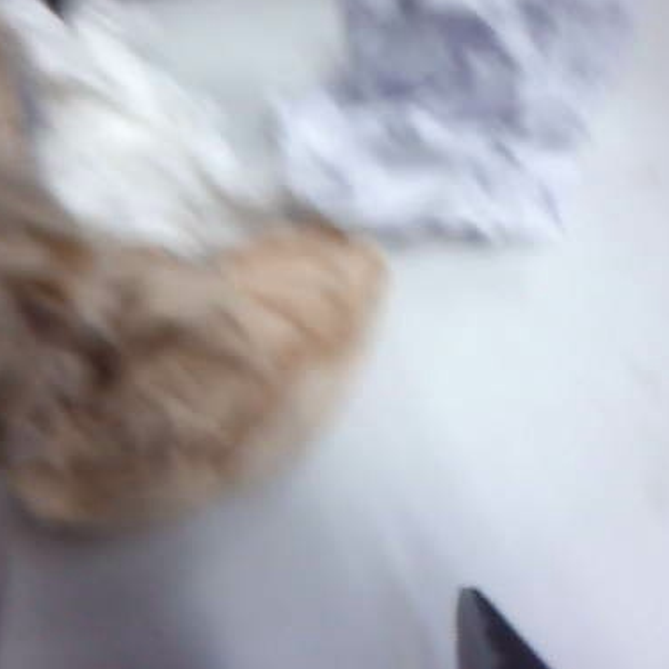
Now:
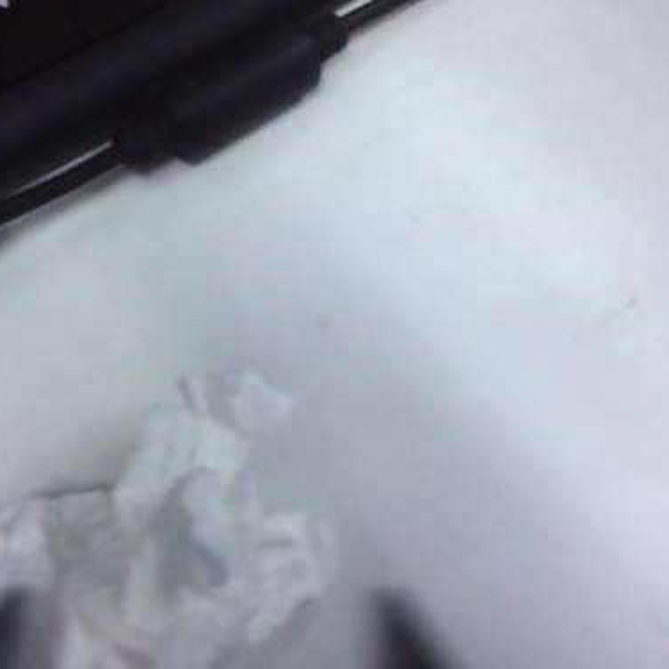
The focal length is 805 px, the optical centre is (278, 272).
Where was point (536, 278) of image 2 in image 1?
[586, 133]
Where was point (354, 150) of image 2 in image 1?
hidden
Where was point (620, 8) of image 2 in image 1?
out of view
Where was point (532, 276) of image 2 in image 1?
[583, 131]
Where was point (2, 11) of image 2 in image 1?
out of view
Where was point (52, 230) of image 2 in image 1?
out of view
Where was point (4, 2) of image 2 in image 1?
out of view
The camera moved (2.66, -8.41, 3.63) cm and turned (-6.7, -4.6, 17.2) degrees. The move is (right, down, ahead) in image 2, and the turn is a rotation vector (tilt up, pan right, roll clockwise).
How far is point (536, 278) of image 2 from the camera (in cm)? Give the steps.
Same point in image 1: (586, 133)
Lens distortion: small
Without the rotation = (586, 133) rotated by (6.7, 4.6, -17.2) degrees = (600, -74)
Parallax in y = -74 - 278 = -352 px
Pixels from centre = -74 - 272 = -346 px
Depth = (focal length * move down - pixels from centre * move ahead) / parallax = (805 * (-8.41) - (-346) * 3.63) / (-352) = (-6770.05 - (-1255.98)) / (-352) = -5514.07 / (-352) = 15.7 cm
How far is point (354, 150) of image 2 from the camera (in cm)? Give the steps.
Same point in image 1: hidden, so can't triangulate
Depth by eye: about 17.3 cm
